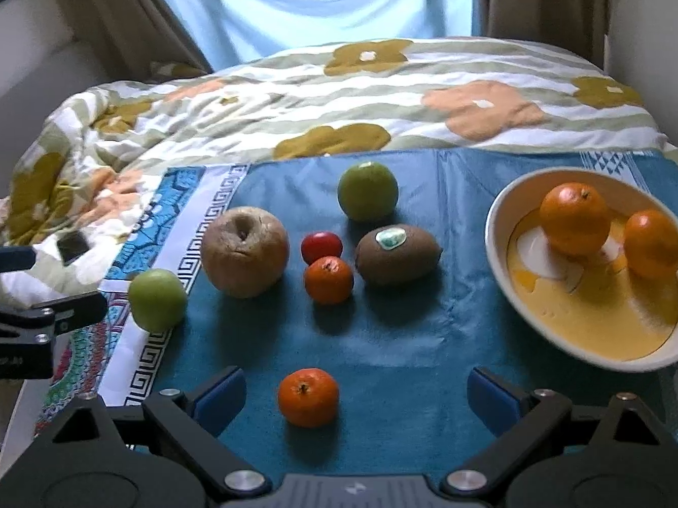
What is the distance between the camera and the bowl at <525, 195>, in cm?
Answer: Looks like 30.2 centimetres.
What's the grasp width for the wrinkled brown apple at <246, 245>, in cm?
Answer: About 6.8 centimetres.
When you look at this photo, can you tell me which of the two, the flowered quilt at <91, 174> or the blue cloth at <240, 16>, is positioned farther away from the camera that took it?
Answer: I think the blue cloth.
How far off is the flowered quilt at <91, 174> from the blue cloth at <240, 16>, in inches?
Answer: My estimate is 39.2 inches.
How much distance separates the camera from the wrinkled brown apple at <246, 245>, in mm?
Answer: Roughly 271 millimetres.
